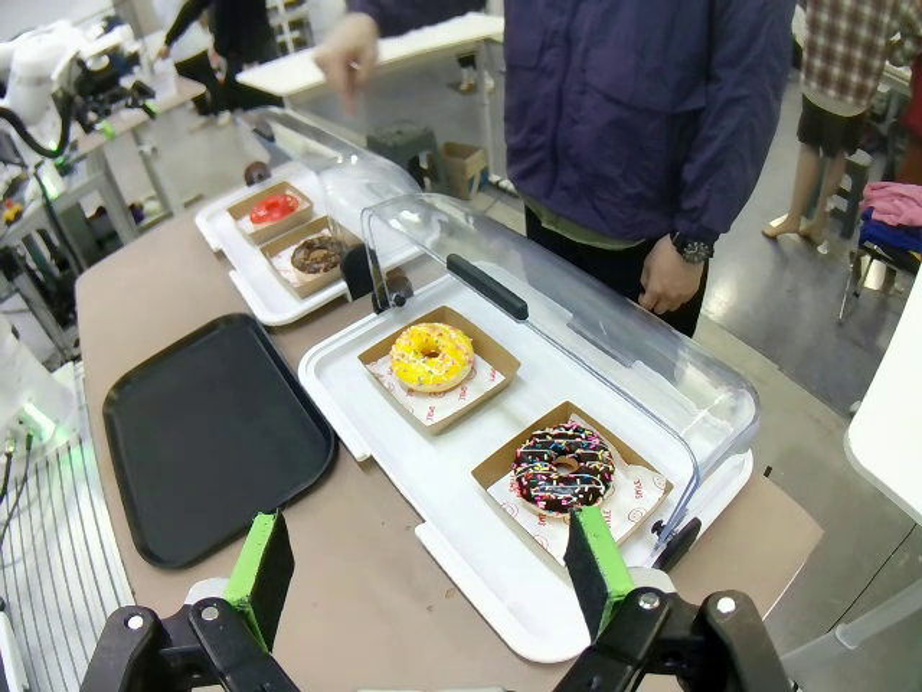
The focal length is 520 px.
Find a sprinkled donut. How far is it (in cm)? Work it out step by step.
Pixel: (565, 464)
Endpoints: (516, 483), (611, 454)
Apparent span = sqrt((611 - 516)^2 + (483 - 454)^2) = 99 px
True span ≈ 9.1 cm
Depth = focal length * true span / apparent span = 520 * 9.1 / 99 = 47.8 cm
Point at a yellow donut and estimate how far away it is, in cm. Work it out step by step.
Pixel: (430, 353)
Endpoints: (391, 357), (473, 357)
Apparent span = 473 - 391 = 82 px
True span ≈ 9.1 cm
Depth = focal length * true span / apparent span = 520 * 9.1 / 82 = 57.7 cm
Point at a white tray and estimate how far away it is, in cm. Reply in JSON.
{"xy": [513, 583], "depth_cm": 42.1}
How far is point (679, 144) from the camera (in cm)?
57.9
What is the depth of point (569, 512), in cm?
43.9
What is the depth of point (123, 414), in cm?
61.5
